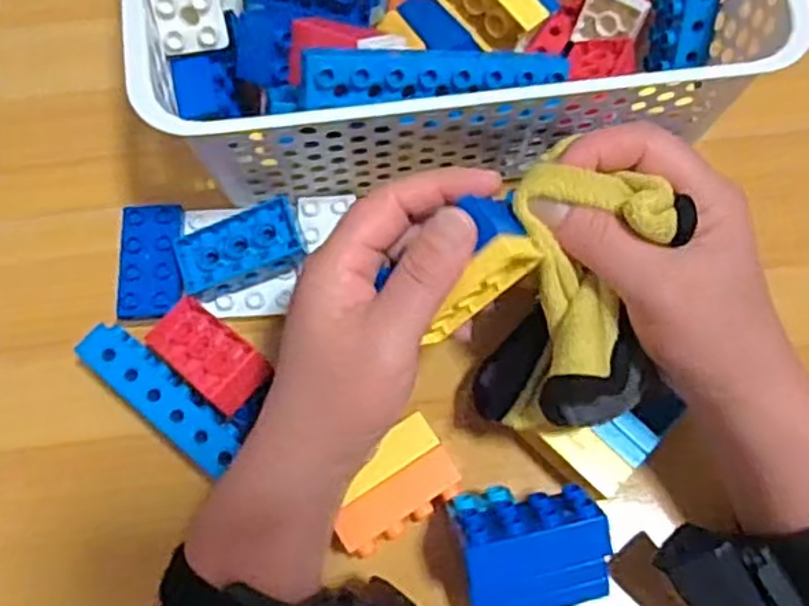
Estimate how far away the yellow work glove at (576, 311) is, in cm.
34.3
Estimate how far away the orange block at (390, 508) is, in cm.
38.5
